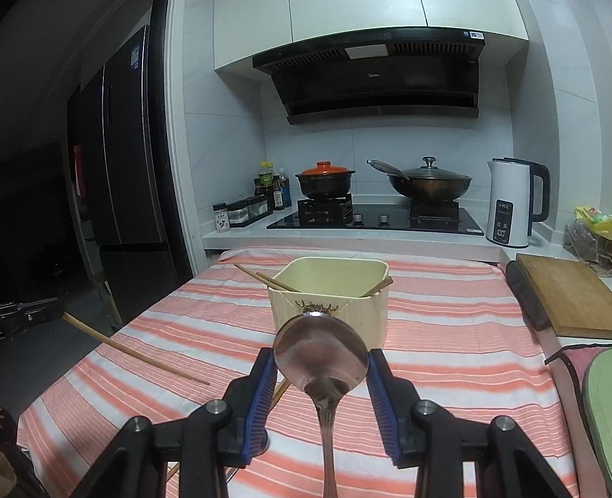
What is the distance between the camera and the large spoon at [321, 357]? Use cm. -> Around 10.5 cm.
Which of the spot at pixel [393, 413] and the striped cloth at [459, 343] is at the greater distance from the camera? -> I'd go with the striped cloth at [459, 343].
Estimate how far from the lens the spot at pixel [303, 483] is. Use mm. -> That's 203 mm.
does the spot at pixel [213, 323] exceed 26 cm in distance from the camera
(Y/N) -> Y.
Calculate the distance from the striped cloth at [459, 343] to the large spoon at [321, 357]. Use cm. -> Close to 37.1 cm.
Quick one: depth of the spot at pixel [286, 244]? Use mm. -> Roughly 874 mm from the viewpoint.
